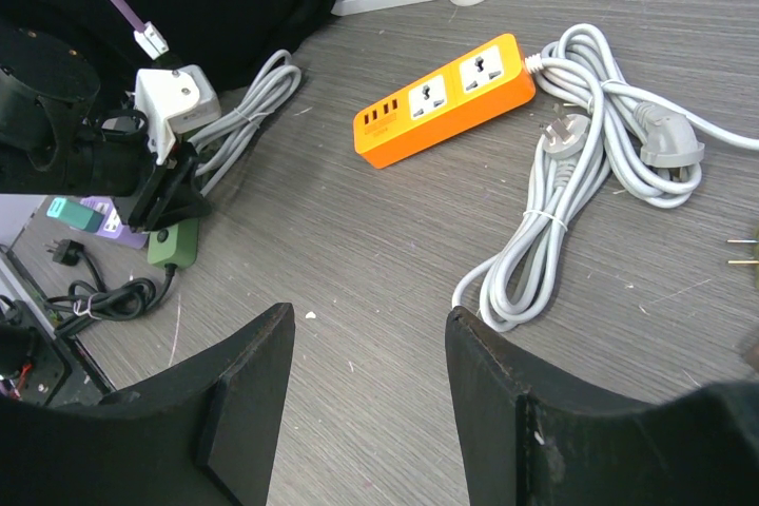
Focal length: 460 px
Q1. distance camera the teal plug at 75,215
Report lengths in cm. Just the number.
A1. 52.6

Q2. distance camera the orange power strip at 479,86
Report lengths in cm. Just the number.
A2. 35.7

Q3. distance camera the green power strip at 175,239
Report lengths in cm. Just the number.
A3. 49.5

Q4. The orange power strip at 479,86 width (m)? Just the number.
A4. 0.056

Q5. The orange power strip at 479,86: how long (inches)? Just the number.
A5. 6.2

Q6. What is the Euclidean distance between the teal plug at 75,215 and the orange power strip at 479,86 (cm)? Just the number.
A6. 47.0

